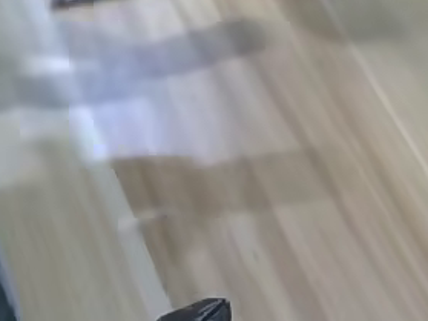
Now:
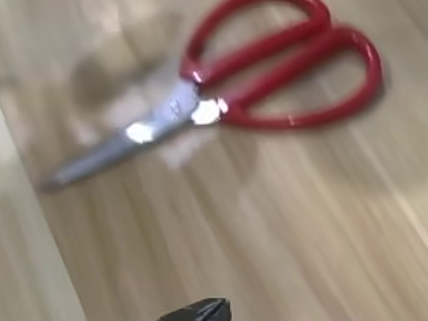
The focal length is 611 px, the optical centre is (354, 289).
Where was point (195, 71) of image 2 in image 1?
out of view
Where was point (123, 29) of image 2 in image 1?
out of view
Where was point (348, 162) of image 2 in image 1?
[312, 15]
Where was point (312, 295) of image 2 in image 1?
[273, 106]
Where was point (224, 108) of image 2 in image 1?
out of view
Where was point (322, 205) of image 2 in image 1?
[288, 43]
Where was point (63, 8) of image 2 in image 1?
out of view
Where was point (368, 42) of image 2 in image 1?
out of view
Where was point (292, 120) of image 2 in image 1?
out of view
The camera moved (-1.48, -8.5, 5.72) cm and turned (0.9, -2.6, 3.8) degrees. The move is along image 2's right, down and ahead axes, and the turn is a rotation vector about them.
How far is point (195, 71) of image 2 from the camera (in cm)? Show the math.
In image 1: out of view, so can't triangulate
Depth ≈ 28.2 cm
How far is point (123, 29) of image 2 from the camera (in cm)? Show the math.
In image 1: out of view, so can't triangulate
Depth ≈ 29.5 cm
